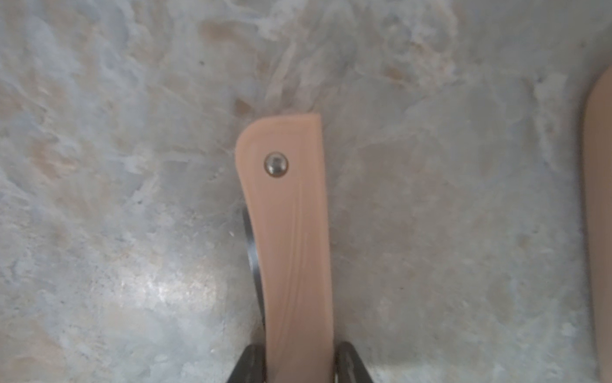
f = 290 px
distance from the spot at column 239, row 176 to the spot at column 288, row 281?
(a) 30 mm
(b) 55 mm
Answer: (a) 30 mm
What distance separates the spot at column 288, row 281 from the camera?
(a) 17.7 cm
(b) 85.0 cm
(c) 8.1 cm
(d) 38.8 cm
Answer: (c) 8.1 cm
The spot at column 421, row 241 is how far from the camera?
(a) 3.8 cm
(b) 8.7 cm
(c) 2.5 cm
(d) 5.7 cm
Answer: (b) 8.7 cm
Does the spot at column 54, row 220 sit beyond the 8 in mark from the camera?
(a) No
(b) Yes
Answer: (a) No
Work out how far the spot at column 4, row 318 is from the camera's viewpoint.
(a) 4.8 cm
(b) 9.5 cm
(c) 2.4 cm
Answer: (b) 9.5 cm
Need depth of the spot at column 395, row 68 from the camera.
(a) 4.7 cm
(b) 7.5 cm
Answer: (b) 7.5 cm
